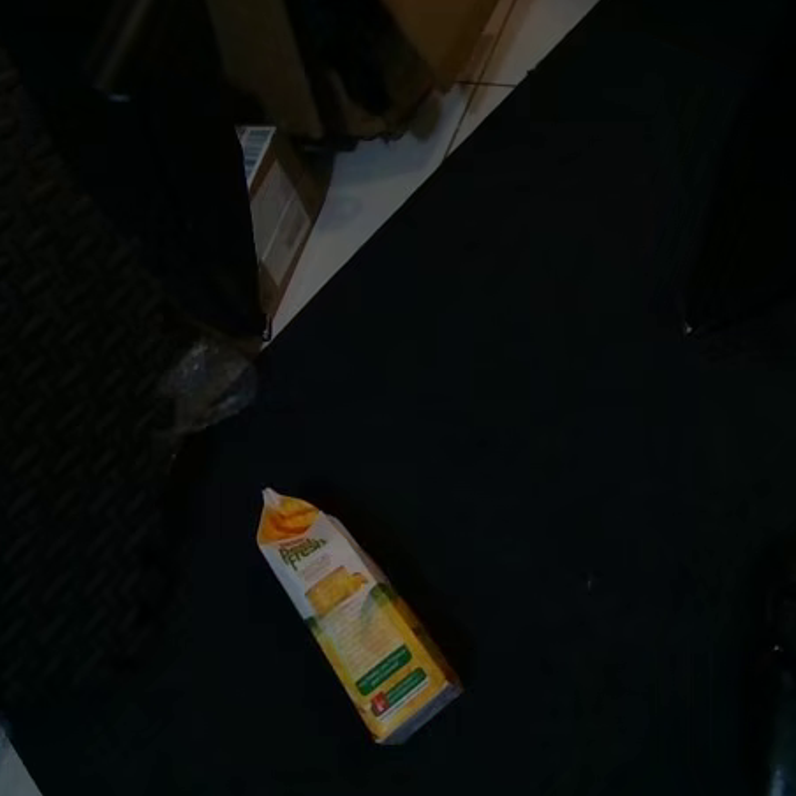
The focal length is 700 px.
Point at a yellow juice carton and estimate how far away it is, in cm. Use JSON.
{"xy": [395, 675], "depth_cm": 52.3}
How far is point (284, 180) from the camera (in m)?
0.767
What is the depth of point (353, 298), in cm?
77.3
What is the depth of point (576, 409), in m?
0.661
